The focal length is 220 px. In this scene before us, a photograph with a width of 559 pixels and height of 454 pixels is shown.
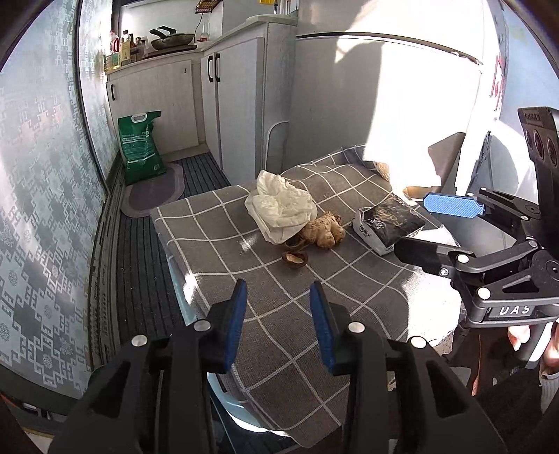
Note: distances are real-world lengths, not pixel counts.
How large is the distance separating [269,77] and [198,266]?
502 millimetres

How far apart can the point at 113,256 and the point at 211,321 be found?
0.854m

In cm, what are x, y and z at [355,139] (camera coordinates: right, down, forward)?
(13.4, -15.8, 32.7)

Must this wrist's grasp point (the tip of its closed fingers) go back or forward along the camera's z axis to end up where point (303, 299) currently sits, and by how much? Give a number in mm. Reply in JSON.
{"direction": "forward", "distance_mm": 25}

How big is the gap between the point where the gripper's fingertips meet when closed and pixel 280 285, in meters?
0.036

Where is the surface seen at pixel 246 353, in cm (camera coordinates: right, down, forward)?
(-1.8, 7.1, 11.0)

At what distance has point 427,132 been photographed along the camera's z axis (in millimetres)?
208

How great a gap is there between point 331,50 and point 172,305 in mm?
772

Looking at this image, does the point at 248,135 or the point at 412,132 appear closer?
the point at 412,132

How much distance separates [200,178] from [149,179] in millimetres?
343

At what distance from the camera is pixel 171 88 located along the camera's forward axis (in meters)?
0.938

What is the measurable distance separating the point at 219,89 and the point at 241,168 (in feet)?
1.256

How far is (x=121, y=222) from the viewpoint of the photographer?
0.824 metres

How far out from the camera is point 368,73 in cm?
24.3

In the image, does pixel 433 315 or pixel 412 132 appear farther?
pixel 412 132

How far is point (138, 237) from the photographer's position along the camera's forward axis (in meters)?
0.774

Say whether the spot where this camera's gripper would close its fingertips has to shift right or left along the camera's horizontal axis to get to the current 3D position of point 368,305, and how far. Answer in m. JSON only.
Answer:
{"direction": "right", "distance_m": 0.066}

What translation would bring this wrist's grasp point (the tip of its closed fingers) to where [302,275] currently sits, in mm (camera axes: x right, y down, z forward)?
(21, 2, 45)

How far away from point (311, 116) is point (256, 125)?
17.7cm

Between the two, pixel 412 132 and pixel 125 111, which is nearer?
pixel 412 132

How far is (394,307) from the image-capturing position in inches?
5.39

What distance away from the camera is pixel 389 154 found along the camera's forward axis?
10.42 inches

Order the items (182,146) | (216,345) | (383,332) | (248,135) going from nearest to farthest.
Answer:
(216,345), (383,332), (248,135), (182,146)

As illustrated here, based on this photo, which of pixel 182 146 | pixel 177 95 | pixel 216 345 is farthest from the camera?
pixel 182 146

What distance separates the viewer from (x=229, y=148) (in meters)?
0.822

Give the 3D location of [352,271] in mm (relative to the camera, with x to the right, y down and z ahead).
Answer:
(66, 35, 178)

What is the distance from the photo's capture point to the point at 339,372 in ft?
0.206
